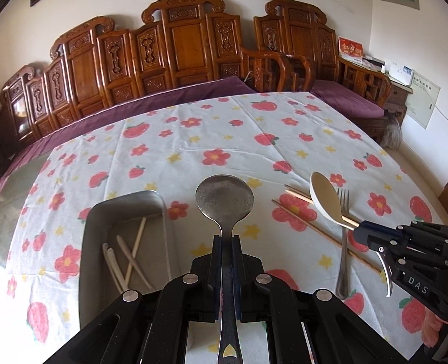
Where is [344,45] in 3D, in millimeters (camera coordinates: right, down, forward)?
(985, -1153, 1071)

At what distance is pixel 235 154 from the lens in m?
0.382

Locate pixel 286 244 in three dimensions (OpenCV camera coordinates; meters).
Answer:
(0.083, 0.084, 0.241)

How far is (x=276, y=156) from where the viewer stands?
0.371 meters

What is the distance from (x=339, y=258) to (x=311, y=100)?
56.6 cm

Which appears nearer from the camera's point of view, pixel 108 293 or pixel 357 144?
pixel 108 293

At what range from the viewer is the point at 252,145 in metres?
0.400

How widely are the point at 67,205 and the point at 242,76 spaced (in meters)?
1.194

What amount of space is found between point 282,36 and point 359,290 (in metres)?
1.453

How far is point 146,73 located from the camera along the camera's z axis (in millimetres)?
999

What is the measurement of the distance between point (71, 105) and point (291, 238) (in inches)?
57.48

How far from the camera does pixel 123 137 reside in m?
0.474

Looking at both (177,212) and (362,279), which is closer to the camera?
(362,279)

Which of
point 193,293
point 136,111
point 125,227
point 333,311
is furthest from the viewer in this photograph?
point 136,111

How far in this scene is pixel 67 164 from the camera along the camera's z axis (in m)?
0.420

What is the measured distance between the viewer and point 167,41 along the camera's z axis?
925 mm

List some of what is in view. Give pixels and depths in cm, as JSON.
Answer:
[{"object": "metal spoon", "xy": [225, 199], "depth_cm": 13.8}, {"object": "grey tray", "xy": [126, 205], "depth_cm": 25.4}, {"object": "floral tablecloth", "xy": [195, 136], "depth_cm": 44.0}]

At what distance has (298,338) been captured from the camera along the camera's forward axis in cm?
4.2
